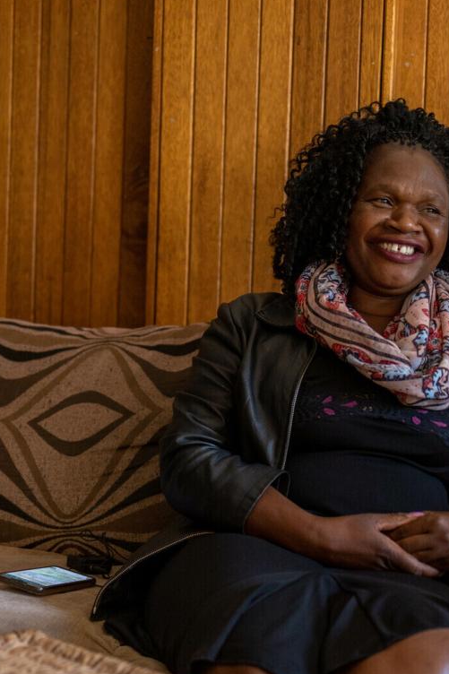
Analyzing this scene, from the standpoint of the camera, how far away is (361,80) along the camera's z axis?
2.42 m

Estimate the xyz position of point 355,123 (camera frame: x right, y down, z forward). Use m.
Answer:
(0.25, -0.40, 2.12)

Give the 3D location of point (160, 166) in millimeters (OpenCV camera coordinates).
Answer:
(-146, -389, 2538)

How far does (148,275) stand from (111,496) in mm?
648

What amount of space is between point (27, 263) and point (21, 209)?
0.46ft

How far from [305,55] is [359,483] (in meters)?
1.11

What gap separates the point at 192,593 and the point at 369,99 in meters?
1.29

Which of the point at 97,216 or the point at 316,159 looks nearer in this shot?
the point at 316,159

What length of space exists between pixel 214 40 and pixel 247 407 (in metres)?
1.04

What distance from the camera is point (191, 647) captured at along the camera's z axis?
1.43 metres

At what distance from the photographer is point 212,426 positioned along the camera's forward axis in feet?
6.01

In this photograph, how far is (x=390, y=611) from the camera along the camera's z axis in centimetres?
143

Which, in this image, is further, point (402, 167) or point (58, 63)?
point (58, 63)

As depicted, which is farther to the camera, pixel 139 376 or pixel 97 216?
pixel 97 216

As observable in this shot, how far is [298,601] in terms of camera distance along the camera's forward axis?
1.46 m

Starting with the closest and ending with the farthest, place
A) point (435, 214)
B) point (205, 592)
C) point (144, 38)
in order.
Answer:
point (205, 592)
point (435, 214)
point (144, 38)

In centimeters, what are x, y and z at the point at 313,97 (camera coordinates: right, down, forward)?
(19, -52, 245)

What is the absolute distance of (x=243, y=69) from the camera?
2.49 metres

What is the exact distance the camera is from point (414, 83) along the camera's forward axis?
8.19 ft

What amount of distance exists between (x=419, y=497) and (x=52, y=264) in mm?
1344

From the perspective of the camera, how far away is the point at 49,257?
109 inches

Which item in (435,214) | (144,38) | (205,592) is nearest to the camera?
(205,592)

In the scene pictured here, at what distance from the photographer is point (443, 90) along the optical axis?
8.14 feet
